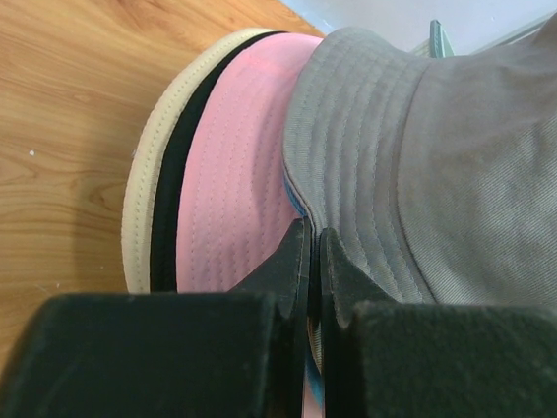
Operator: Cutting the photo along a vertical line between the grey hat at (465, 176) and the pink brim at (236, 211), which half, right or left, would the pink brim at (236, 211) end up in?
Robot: Left.
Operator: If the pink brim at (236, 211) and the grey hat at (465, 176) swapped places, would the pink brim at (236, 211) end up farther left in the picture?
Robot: No.
